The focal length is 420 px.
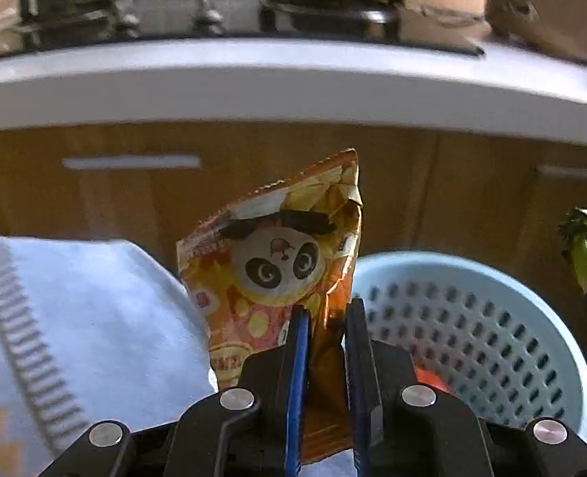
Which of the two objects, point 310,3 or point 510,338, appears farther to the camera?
point 310,3

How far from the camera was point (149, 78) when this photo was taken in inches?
12.80

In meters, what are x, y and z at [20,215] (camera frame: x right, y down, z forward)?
(-0.325, -0.022, 0.426)

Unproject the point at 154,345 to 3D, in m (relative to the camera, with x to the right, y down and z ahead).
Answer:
(-0.085, 0.066, 0.243)

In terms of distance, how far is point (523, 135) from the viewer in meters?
0.365

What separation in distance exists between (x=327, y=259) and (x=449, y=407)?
61 millimetres

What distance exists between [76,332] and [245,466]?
0.220 meters

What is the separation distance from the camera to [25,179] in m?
0.394

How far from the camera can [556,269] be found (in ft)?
1.679

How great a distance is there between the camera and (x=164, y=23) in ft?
1.369

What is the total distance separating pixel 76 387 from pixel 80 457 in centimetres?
18.7

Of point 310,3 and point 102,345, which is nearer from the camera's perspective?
point 102,345

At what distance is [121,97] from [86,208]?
5.80 inches

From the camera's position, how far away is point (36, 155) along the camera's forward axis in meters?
0.375

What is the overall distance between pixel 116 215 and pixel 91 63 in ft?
0.547

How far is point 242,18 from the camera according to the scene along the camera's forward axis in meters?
0.443

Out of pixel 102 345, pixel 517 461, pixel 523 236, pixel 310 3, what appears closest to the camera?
pixel 517 461

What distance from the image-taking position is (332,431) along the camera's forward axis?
0.110 m

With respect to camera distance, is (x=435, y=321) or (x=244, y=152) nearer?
(x=244, y=152)

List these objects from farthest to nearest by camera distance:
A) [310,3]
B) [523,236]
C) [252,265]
[310,3], [523,236], [252,265]

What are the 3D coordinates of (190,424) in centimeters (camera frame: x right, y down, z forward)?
(-1.9, 3.4, 7.1)

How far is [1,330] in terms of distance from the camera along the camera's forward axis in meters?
0.230

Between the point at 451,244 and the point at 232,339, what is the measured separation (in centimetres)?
38.9
